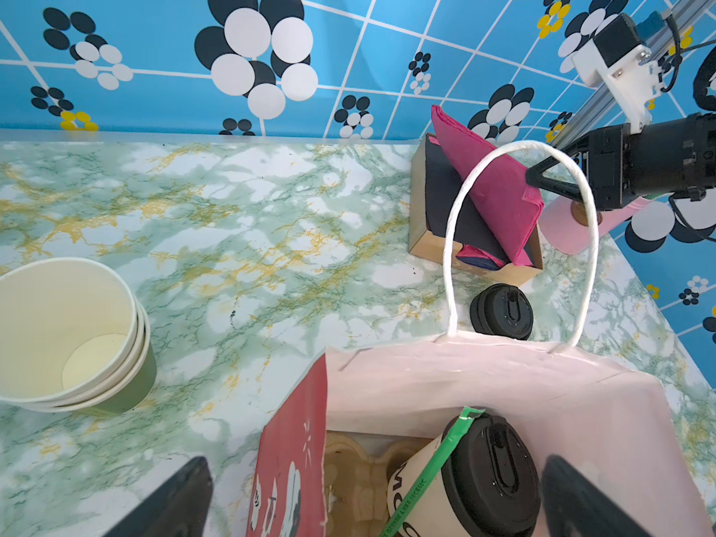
side-to-side offset of the green straw at (462, 425) from fingertips
Report lengths in cm. Number only. Positive means right.
Answer:
5.7
Would you say the gift bag at (586, 409) is left or right of the gripper?
Answer:
right
find the forward offset of the green straw at (462, 425) from the fingertips along the approach axis
Report lengths in cm. Number only.
Answer:
9.0
